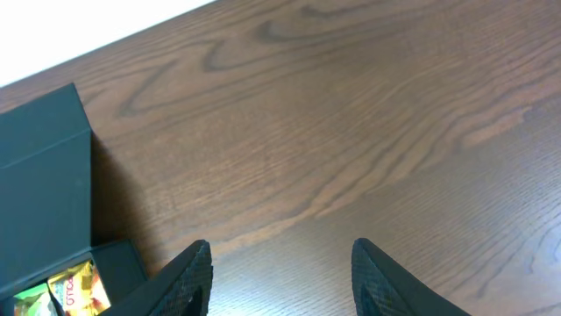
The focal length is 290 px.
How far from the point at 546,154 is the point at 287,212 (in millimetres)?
368

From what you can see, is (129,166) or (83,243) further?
(129,166)

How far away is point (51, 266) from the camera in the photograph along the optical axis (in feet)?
0.96

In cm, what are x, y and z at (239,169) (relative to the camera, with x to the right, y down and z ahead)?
(-5.3, 1.8, 39.2)

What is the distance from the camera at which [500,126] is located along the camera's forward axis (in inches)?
15.63

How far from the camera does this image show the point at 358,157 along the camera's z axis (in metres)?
0.39

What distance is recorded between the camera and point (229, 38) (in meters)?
0.42

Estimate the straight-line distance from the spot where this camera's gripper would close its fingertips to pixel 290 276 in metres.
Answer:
0.30

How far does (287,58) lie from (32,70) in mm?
373

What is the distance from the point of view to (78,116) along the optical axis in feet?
1.32

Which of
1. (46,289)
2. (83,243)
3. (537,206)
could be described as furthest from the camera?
(537,206)

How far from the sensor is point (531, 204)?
382 mm

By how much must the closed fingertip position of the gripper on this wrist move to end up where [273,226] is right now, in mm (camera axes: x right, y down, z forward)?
(-5, 58, 287)

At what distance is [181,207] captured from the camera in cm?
38.5

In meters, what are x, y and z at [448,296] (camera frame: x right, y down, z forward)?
(0.222, 0.182, 0.367)

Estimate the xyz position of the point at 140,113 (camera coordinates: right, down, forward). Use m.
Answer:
(-0.196, -0.061, 0.404)

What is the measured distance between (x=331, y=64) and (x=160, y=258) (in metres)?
0.36

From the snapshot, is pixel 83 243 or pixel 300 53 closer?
pixel 83 243

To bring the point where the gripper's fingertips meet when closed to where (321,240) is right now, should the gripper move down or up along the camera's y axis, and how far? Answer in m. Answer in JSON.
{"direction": "down", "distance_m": 0.077}

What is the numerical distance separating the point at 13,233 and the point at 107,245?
0.360 ft

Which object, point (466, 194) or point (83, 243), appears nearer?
point (83, 243)

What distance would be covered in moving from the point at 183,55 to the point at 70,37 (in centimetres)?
16.2

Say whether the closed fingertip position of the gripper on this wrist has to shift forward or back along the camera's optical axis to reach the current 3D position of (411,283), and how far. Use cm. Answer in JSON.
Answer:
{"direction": "back", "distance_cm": 3.1}

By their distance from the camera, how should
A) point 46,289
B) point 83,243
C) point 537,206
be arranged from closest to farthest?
point 83,243 < point 46,289 < point 537,206

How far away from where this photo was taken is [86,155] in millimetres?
370

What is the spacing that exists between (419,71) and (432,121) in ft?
0.25

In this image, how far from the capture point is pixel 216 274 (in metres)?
0.37
